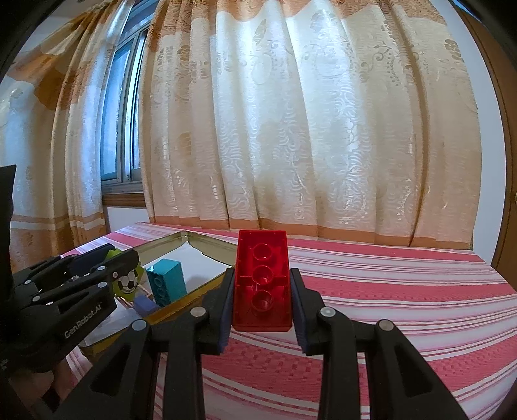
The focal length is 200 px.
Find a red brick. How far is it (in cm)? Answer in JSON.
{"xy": [262, 284], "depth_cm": 10.2}
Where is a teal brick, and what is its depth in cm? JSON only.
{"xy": [168, 281], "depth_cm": 21.7}
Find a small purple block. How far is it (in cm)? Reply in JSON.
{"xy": [145, 305], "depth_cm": 18.1}
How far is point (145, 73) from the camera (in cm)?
47.3
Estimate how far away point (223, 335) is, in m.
0.072
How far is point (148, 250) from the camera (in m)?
0.345
